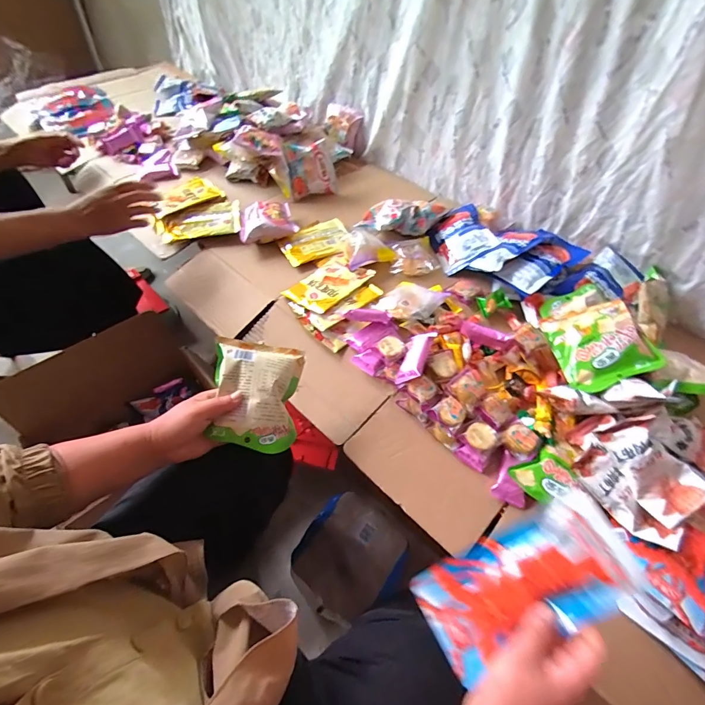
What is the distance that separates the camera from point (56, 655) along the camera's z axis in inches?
9.78

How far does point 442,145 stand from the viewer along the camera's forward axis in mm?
868

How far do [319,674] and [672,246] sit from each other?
856 millimetres

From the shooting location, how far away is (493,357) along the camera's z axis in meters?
0.642

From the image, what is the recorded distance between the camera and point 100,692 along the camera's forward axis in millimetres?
255

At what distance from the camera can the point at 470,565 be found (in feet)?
1.280

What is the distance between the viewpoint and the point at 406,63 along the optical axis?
2.669ft

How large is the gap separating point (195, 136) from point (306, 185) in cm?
35.7

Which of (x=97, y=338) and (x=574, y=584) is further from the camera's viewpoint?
(x=97, y=338)

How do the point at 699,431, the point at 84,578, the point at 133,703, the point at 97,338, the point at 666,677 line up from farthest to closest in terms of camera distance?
1. the point at 97,338
2. the point at 699,431
3. the point at 666,677
4. the point at 84,578
5. the point at 133,703

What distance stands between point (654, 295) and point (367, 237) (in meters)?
0.525

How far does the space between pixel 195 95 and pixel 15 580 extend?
4.492ft

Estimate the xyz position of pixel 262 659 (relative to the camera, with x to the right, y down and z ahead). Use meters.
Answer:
(-0.077, 0.263, 0.321)

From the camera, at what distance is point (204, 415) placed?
48.7 cm

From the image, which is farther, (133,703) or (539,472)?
(539,472)

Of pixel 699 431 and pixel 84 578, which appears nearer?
pixel 84 578

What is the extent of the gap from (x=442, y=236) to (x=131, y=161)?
32.55 inches

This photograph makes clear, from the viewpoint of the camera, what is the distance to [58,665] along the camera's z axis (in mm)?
246

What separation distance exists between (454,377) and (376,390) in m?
0.124

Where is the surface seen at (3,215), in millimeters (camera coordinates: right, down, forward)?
(-563, -221, 614)

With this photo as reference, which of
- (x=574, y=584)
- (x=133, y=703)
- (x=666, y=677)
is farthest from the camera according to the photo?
(x=666, y=677)

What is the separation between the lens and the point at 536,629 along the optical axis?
0.339m

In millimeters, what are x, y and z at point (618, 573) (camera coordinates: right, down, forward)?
(247, 205, 346)
